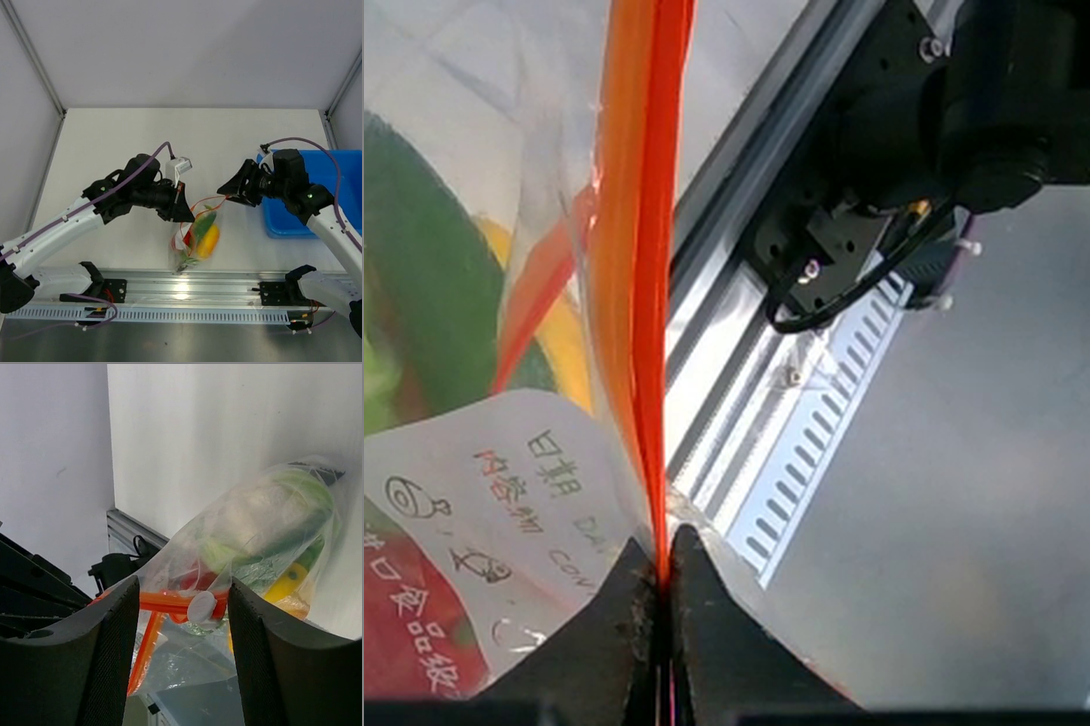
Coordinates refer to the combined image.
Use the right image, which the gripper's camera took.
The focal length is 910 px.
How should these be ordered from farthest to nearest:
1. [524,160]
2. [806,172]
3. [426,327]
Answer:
[806,172] > [524,160] > [426,327]

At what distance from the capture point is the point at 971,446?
58.4cm

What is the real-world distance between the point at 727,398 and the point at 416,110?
19.4 centimetres

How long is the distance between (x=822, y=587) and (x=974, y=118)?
0.815 feet

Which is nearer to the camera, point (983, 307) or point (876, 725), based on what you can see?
point (876, 725)

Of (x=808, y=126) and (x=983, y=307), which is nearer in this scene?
(x=808, y=126)

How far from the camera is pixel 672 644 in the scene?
9.7cm

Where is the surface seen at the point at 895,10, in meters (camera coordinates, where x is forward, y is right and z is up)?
(0.539, 0.094, 0.199)

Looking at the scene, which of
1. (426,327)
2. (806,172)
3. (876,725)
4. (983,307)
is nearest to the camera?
(876,725)

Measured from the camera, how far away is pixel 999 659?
60.0 centimetres

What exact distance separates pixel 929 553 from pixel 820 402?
133 mm

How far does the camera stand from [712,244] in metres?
0.455

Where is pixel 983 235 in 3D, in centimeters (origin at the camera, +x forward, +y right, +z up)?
(59.9, 16.2, 8.1)

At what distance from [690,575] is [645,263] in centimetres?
4.7

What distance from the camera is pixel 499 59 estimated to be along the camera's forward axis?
38.5 cm

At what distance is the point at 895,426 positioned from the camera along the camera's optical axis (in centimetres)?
53.7

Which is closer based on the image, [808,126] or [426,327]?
[426,327]

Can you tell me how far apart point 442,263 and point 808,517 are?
1.003 ft

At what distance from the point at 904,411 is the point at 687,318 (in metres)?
0.166

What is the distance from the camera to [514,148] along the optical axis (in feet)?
1.263

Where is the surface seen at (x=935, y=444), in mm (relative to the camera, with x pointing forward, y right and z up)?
(561, 126, -50)

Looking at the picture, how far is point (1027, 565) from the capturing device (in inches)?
24.54

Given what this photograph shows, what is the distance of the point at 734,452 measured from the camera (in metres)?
0.457
